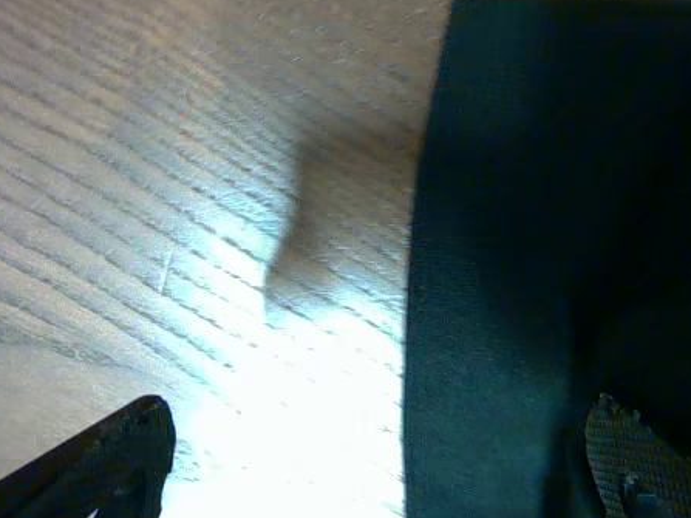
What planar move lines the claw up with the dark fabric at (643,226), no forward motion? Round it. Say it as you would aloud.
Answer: Six centimetres right, two centimetres up
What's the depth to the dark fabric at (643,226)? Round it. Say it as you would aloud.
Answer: Twelve centimetres
